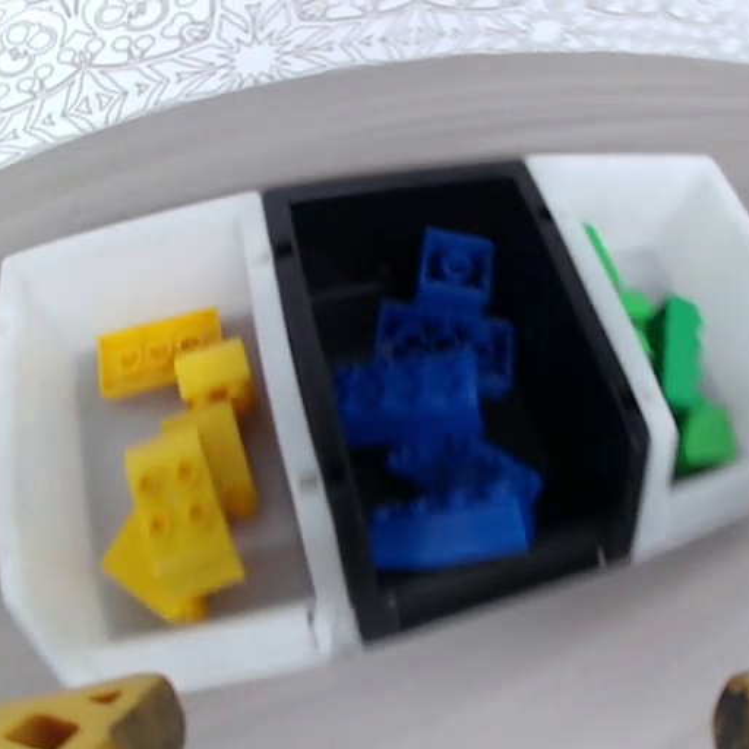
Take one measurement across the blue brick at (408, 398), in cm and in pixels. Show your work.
Actual size: about 3.3 cm
Edges: (403, 359), (413, 438)
Size in the image = sqrt((413 - 403)^2 + (438 - 359)^2) = 80 px
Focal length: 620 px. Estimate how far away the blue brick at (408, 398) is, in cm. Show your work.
Distance = focal length * actual size / size in the image = 620 * 3.3 / 80 = 25.6 cm
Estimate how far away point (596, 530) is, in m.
0.241
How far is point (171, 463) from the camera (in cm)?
21.3
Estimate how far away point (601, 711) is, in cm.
25.6
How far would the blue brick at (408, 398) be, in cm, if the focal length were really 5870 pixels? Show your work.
Distance = focal length * actual size / size in the image = 5870 * 3.3 / 80 = 242.1 cm
